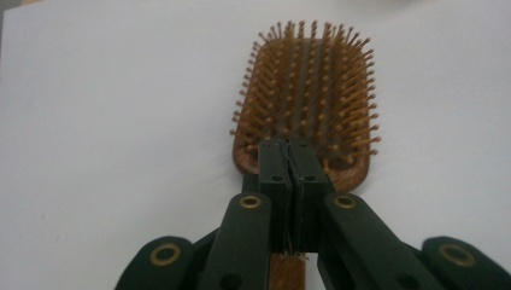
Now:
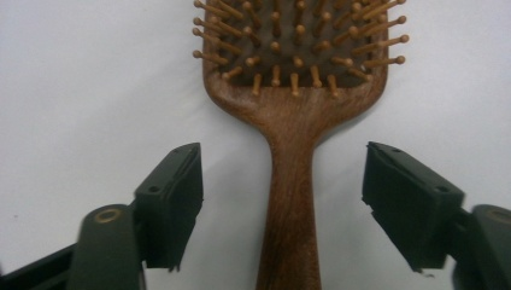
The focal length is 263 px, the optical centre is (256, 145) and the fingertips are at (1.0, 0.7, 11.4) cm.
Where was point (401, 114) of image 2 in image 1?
[384, 199]
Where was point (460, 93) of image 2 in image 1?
[432, 189]
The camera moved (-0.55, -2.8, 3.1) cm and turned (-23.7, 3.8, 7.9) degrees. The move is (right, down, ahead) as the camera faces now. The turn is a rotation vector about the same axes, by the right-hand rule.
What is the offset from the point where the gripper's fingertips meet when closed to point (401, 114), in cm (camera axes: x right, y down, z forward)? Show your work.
Match in image 1: (384, 199)
Lens distortion: small
With the camera's turn undone = (384, 199) rotated by (23.7, -3.8, -7.9) degrees = (363, 72)
Shift in y = 72 - 114 = -42 px
Pixels from centre = 72 - 145 = -73 px
Depth = (focal length * move down - pixels from centre * move ahead) / shift = (263 * (-2.8) - (-73) * 3.1) / (-42) = (-736.4 - (-226.3)) / (-42) = -510.1 / (-42) = 12.1 cm
Right of the camera = (x - centre x) * depth / focal length = (401 - 256) * 12.1 / 263 = 6.7 cm
Down from the camera = (y - centre y) * depth / focal length = (114 - 145) * 12.1 / 263 = -1.4 cm
Offset = (right, down, depth) - fingertips = (6.7, -1.4, 12.1) - (1.0, 0.7, 11.4) = (5.7, -2.1, 0.7) cm
Between the fingers? no
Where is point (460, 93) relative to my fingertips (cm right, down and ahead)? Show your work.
Match in image 1: (432, 189)
Lens distortion: small
With the camera's turn undone = (432, 189) rotated by (23.7, -3.8, -7.9) degrees = (410, 55)
Shift in x = 410 - 460 = -50 px
Pixels from centre = 410 - 256 = 154 px
Depth = (focal length * move right - pixels from centre * move ahead) / shift = (263 * (-0.55) - 154 * 3.1) / (-50) = (-144.65 - 477.4) / (-50) = -622.05 / (-50) = 12.4 cm
Right of the camera: about 9.8 cm
Down from the camera: about -2.5 cm
Offset = (right, down, depth) - fingertips = (9.8, -2.5, 12.4) - (1.0, 0.7, 11.4) = (8.8, -3.2, 1.0) cm
Between the fingers? no
